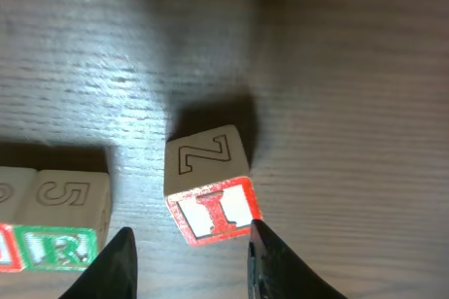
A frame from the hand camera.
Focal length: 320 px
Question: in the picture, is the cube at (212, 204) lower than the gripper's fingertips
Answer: No.

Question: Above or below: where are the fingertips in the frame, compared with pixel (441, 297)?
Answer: In the frame, the fingertips are above pixel (441, 297).

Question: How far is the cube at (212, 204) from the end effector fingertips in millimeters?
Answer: Measured from the fingertips, the cube at (212, 204) is 22mm away.

